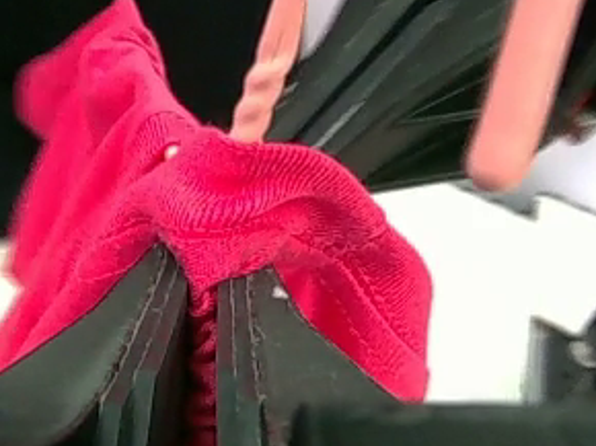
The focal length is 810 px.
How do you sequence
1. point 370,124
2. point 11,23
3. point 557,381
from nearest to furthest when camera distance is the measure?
point 370,124 → point 11,23 → point 557,381

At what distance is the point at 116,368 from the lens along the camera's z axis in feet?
0.287

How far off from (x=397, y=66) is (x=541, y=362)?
0.528 metres

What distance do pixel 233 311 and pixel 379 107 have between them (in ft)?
0.284

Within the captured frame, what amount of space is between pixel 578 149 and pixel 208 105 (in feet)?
1.325

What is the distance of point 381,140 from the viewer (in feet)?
0.616

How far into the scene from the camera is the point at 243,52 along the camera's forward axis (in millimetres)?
555

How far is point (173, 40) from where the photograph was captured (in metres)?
0.553

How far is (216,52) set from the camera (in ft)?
1.822

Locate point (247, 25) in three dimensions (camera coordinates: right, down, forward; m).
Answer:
(-0.035, -0.135, 0.542)

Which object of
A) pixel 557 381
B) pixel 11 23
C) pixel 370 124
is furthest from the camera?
pixel 557 381

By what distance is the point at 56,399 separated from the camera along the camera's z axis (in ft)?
0.255

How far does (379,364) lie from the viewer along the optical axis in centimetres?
13.6

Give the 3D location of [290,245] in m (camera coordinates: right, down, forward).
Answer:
(-0.001, 0.004, 0.131)

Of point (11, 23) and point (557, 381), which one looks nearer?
point (11, 23)

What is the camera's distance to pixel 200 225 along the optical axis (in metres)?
0.122

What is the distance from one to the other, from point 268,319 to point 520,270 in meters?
0.672

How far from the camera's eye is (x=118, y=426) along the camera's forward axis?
0.246ft

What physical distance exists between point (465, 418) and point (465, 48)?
0.151 meters

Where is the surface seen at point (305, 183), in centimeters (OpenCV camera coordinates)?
(0.1, -0.6, 12.9)

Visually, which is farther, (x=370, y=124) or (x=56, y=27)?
(x=56, y=27)

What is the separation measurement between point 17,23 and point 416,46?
1.526 ft

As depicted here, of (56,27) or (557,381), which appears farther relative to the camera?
(557,381)
